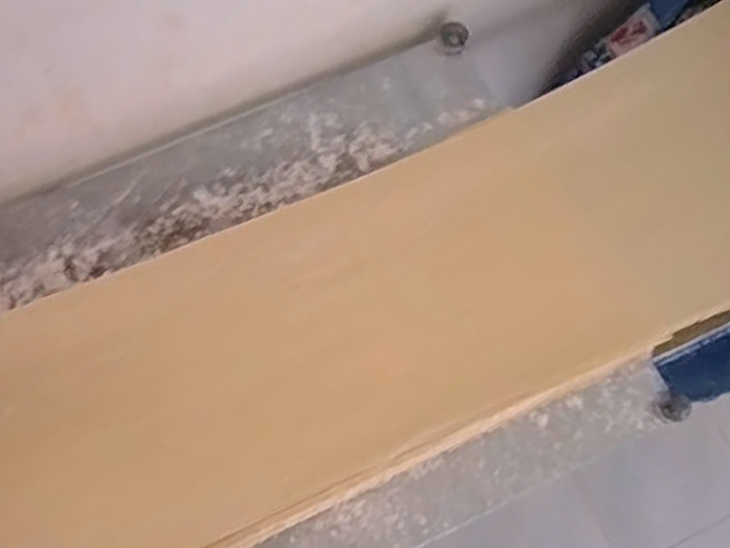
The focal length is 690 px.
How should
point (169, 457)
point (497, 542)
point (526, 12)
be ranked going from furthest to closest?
1. point (497, 542)
2. point (526, 12)
3. point (169, 457)

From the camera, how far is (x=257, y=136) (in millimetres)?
601

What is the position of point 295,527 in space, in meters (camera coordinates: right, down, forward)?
(-0.053, 0.191, 0.496)

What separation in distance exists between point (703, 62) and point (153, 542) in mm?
562

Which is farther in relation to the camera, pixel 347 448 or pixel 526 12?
pixel 526 12

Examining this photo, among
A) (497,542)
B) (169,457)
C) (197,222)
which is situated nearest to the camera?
(169,457)

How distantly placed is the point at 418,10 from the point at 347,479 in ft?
1.309

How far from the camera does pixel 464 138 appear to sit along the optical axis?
1.961ft

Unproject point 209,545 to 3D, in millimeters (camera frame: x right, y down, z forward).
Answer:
(-109, 191, 458)

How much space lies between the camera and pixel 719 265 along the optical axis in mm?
559

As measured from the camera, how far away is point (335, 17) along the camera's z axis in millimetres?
564

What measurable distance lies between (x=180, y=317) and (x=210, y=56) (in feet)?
0.645

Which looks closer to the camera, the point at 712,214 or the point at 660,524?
the point at 712,214

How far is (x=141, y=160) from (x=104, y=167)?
3.2 cm

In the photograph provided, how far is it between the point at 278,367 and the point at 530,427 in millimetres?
202

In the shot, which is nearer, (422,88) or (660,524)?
(422,88)

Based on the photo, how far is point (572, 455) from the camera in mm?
533

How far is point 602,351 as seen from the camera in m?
0.539

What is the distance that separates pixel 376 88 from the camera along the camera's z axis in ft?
2.062

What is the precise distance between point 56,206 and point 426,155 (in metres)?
0.310

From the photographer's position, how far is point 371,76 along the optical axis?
632mm

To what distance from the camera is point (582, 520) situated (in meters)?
1.255

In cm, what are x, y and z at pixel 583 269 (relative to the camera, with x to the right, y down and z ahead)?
(17.5, 0.0, 57.6)
